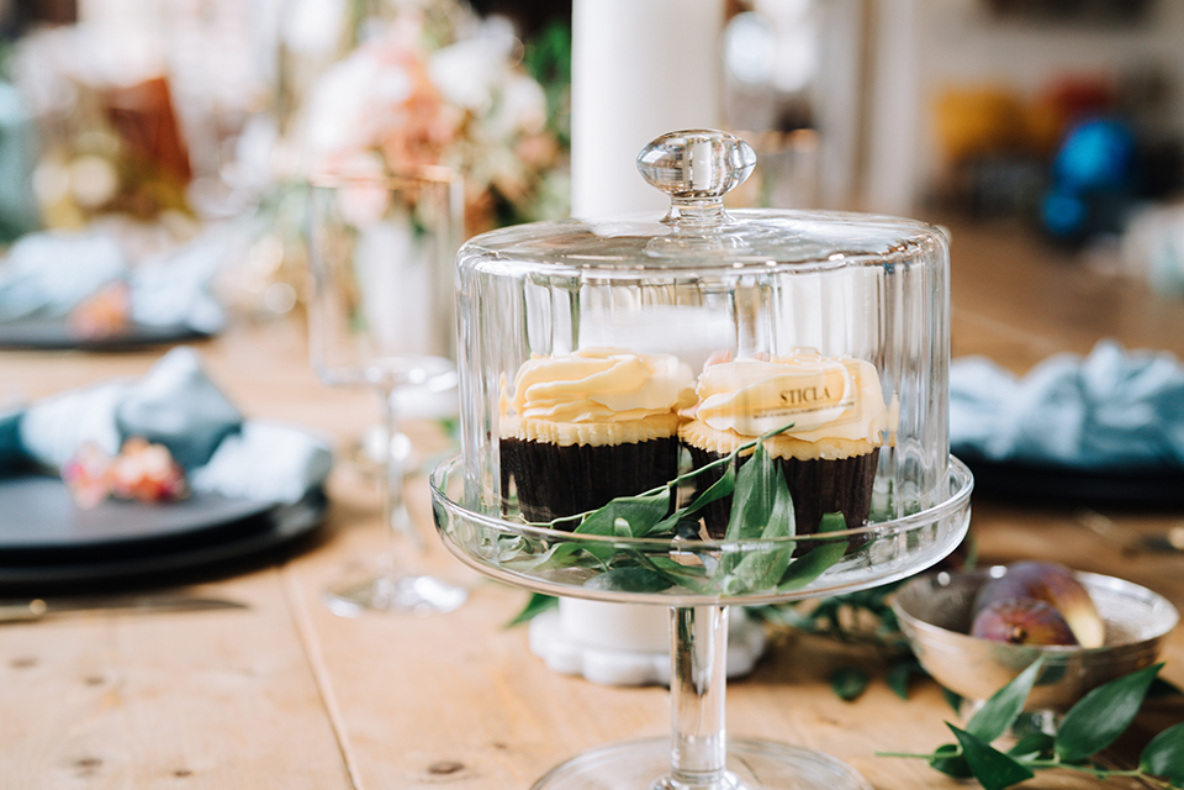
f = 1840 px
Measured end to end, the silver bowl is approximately 11.0 centimetres.
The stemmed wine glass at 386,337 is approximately 7.7 centimetres in width.
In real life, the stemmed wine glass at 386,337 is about 23.7 centimetres long.
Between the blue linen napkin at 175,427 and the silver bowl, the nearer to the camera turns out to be the silver bowl.
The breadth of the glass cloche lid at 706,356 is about 18.2 centimetres.
